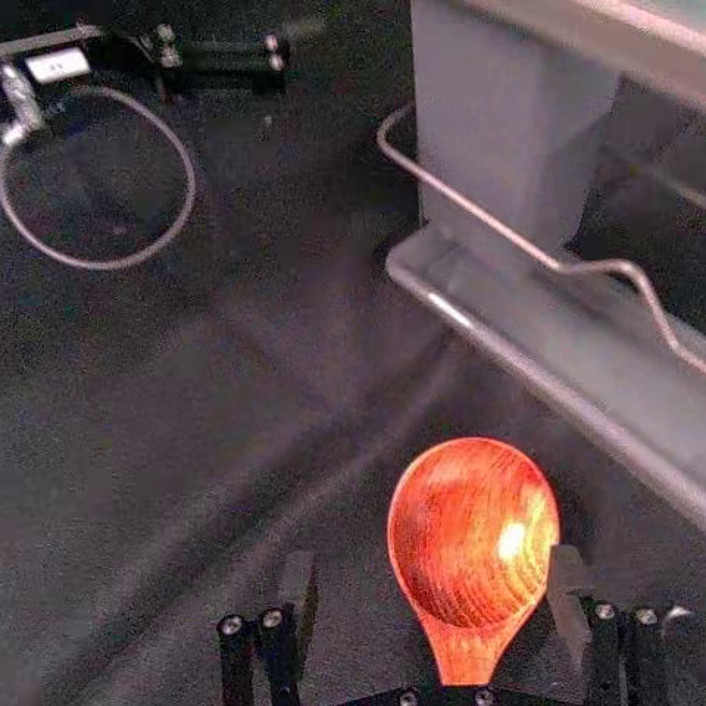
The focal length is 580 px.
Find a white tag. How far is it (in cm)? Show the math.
Pixel: (58, 65)
Endpoints: (31, 73), (86, 59)
Apparent span = sqrt((86 - 31)^2 + (73 - 59)^2) = 57 px
Actual span ≈ 2.2 cm
Depth = focal length * actual span / apparent span = 580 * 2.2 / 57 = 22.4 cm
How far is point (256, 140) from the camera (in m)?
0.35
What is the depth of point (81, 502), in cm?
25.5
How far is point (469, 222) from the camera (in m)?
0.24
